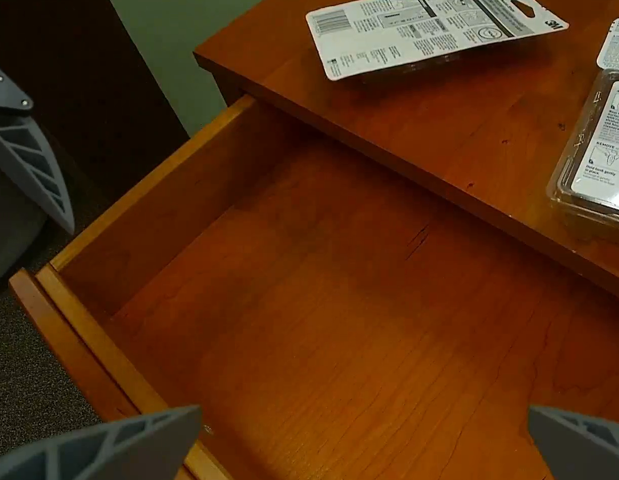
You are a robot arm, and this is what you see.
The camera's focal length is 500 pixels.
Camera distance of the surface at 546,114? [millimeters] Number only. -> 303
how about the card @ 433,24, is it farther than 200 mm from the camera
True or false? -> true
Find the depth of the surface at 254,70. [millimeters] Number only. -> 399
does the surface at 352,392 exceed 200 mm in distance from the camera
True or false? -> true
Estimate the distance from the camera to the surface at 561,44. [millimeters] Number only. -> 339
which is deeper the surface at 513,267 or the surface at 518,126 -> surface at 513,267
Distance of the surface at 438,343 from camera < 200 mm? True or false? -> false
